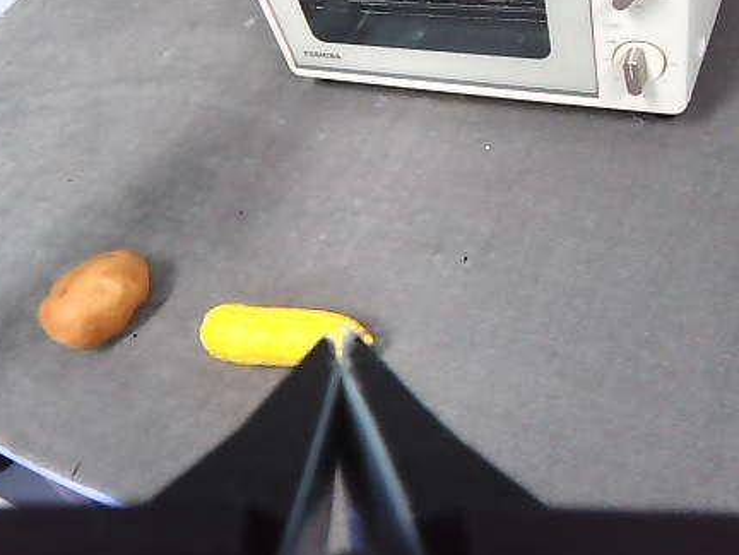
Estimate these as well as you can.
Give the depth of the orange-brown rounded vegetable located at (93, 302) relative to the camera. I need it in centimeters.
60.7
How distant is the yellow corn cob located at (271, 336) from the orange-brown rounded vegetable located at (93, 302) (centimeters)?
15.7
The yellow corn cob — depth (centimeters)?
55.0
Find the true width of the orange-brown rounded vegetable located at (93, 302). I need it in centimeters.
6.4
